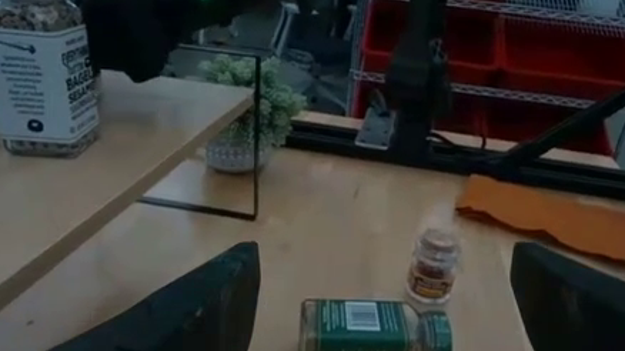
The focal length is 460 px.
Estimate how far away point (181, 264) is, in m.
0.43
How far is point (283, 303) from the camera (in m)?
0.40
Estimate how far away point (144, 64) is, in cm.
29.9
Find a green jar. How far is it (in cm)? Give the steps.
Pixel: (368, 341)
Edges: (300, 339), (451, 342)
Size in the image = sqrt((451 - 300)^2 + (342 - 339)^2) = 151 px
Physical size: about 10.5 cm
Distance from the camera = focal length * physical size / size in the image = 460 * 10.5 / 151 = 32.0 cm
